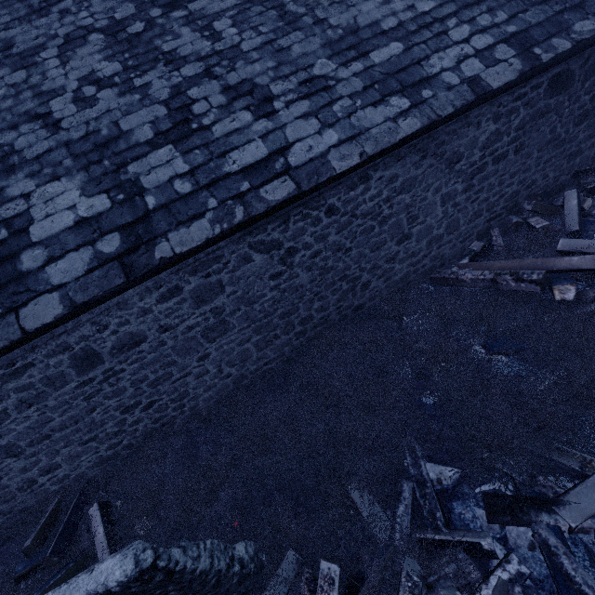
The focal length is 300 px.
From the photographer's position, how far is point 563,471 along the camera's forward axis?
9.60 ft

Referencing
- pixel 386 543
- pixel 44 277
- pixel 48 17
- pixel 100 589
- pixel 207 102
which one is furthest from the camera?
pixel 48 17

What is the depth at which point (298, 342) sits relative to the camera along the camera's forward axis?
5.19 m

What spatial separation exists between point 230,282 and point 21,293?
2.35 metres

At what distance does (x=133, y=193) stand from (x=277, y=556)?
439cm

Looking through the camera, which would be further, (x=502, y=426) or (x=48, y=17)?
(x=48, y=17)

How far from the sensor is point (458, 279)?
5.23 metres

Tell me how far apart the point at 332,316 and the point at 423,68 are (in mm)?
3959

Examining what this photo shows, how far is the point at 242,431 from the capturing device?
424cm

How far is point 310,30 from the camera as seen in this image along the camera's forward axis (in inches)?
175

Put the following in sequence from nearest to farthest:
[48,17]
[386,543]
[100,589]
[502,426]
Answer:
[100,589], [386,543], [502,426], [48,17]

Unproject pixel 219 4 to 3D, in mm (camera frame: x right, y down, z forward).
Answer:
(-1181, -4464, 4527)

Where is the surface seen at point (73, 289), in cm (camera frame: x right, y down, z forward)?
(-256, -9, 341)

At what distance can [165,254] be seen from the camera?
3525 millimetres

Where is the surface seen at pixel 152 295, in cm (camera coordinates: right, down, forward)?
(-188, -3, 384)

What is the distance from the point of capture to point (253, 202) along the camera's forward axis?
3719mm

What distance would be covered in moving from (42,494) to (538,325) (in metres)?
7.61

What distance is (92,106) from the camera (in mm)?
4039

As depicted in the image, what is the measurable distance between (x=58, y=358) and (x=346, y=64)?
18.3 ft

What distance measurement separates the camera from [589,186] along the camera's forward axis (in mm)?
5793

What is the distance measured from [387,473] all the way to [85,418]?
4.15m

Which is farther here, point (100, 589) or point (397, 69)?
point (397, 69)

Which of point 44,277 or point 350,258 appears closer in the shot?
point 44,277
